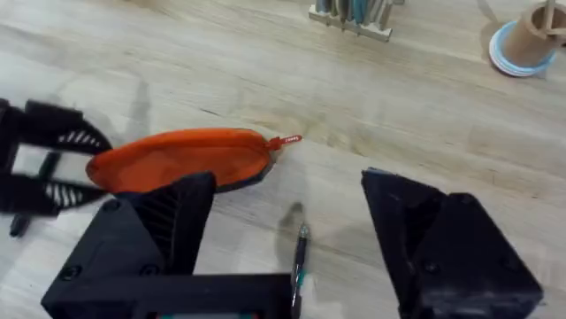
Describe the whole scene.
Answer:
A pale wood-grain surface holds an orange pouch, a dark pen and, at the top edge, a rack of slender items. A brown cylinder on a blue and white round base stands in the top right corner. Black gripper parts reach in from the left and bottom of the view.
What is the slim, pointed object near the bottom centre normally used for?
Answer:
Writing
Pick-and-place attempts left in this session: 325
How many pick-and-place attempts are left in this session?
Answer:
There are 325 attempts left in this session.
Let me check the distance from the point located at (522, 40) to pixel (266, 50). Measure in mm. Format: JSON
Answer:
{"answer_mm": 343}
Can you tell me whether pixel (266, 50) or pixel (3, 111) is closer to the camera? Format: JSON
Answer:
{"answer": "pixel (3, 111)"}
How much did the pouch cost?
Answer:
The photo can't show what the pouch cost.
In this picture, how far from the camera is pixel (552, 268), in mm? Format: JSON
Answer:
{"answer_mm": 396}
